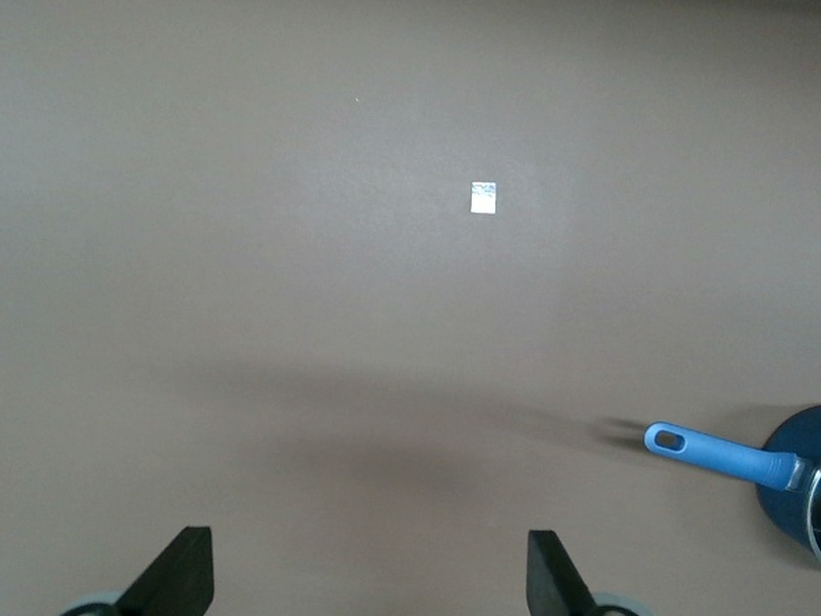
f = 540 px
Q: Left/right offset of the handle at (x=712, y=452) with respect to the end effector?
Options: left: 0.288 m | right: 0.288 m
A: right: 0.288 m
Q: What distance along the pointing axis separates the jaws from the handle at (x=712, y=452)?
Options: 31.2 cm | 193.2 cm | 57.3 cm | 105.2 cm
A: 31.2 cm
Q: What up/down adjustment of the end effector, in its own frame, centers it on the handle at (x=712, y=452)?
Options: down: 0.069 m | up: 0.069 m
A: down: 0.069 m
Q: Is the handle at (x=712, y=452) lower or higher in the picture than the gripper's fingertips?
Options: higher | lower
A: higher
